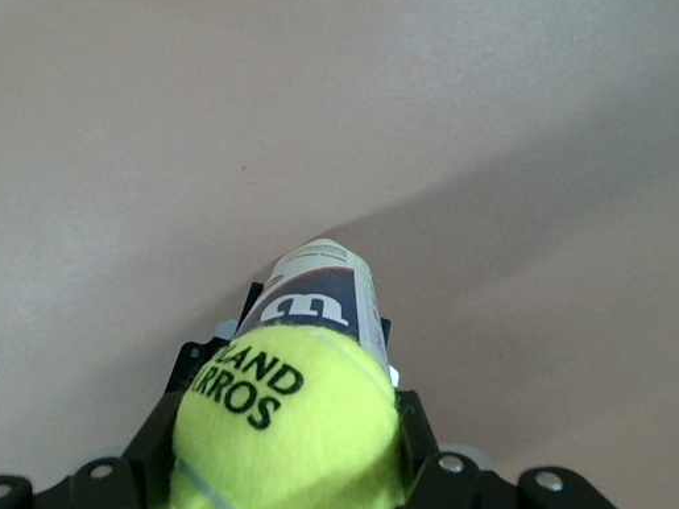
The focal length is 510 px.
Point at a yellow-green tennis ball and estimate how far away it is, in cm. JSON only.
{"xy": [286, 429], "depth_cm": 11.6}
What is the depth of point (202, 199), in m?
0.376
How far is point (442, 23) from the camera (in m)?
0.355
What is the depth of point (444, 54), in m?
0.358
